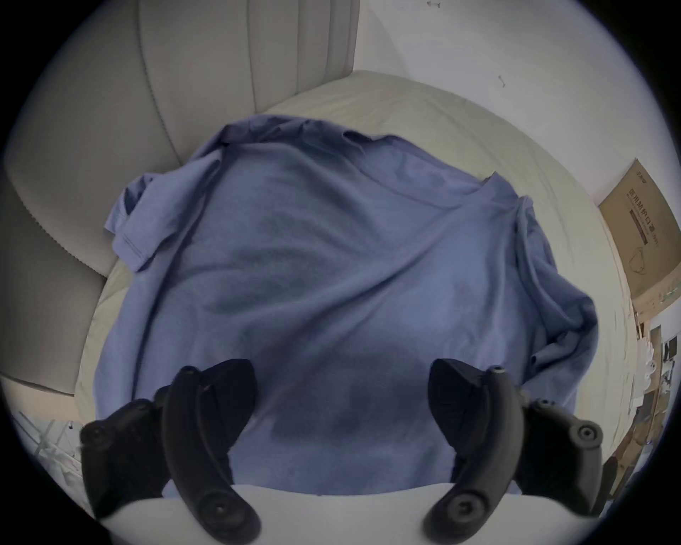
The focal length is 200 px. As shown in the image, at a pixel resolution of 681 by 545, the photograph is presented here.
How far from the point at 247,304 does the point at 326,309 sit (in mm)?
59

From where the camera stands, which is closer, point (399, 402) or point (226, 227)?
point (399, 402)

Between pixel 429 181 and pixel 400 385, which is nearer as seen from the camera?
pixel 400 385

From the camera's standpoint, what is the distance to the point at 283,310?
0.447 ft

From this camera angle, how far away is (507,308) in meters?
0.157

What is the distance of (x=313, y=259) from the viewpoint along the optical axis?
0.156 meters

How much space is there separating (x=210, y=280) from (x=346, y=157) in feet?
0.613

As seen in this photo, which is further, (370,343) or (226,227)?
(226,227)

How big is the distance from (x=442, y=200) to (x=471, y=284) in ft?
0.311

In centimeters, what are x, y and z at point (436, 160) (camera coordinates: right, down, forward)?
(11.0, -12.9, 19.1)

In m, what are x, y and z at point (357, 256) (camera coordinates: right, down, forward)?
(0.013, -0.013, 0.159)

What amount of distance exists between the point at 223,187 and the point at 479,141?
416mm

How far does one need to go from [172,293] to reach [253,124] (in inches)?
8.14

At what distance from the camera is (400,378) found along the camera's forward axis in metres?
0.130

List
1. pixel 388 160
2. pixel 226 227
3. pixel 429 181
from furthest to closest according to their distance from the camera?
pixel 388 160, pixel 429 181, pixel 226 227

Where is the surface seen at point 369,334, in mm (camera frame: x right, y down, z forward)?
(21, 44, 140)

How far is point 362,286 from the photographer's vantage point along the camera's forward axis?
0.485ft

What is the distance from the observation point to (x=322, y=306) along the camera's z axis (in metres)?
0.140

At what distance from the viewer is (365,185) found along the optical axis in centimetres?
19.0

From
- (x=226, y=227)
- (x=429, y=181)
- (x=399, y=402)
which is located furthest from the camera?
(x=429, y=181)

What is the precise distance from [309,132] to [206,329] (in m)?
0.227

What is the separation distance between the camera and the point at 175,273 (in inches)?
5.56

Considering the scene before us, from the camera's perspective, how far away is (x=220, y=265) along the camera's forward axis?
0.147 m
